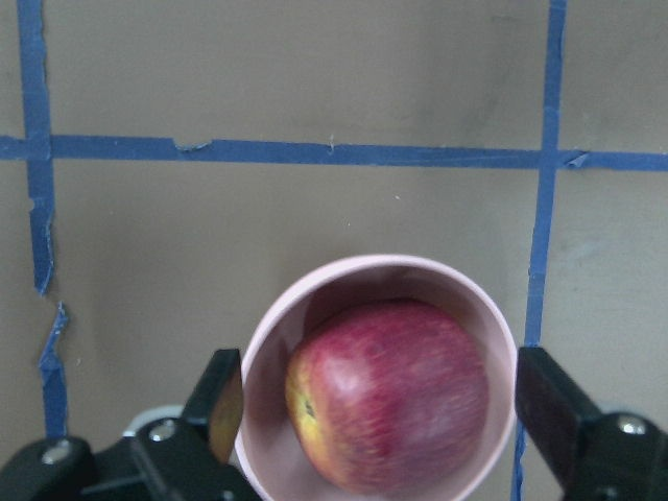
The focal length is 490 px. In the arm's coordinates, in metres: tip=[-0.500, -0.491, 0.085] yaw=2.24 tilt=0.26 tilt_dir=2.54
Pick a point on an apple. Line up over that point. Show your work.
Apple: pixel (388, 390)
Spot straight below the gripper: (352, 336)
Error right in the picture ≈ 0.010 m
Error up in the picture ≈ -0.017 m
Picture right, in the arm's axes = (cos(yaw), sin(yaw)) = (cos(2.24), sin(2.24)) = (-0.620, 0.784)
Picture up, in the arm's axes = (-sin(yaw), cos(yaw)) = (-0.784, -0.620)
Move = error right × picture right + error up × picture up = 0.010 × (-0.620, 0.784) + (-0.017) × (-0.784, -0.620) = (0.007, 0.018) m
New position = tip + move = (-0.500, -0.491) + (0.007, 0.018) = (-0.493, -0.473) m
Distance to move = √(0.007² + 0.018²) = 0.019 m
Lined up already (within 0.02 m)? 0.019 < 0.02, so yes
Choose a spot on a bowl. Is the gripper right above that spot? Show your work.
Bowl: pixel (275, 463)
Spot straight below the gripper: (352, 336)
Error right in the picture ≈ -0.032 m
Error up in the picture ≈ -0.053 m
Picture right, in the arm's axes = (cos(yaw), sin(yaw)) = (cos(2.24), sin(2.24)) = (-0.620, 0.784)
Picture up, in the arm's axes = (-sin(yaw), cos(yaw)) = (-0.784, -0.620)
Move = error right × picture right + error up × picture up = -0.032 × (-0.620, 0.784) + (-0.053) × (-0.784, -0.620) = (0.061, 0.008) m
New position = tip + move = (-0.500, -0.491) + (0.061, 0.008) = (-0.439, -0.483) m
Distance to move = √(0.061² + 0.008²) = 0.062 m
Lined up (within 0.02 m)? 0.062 ≥ 0.02, so no
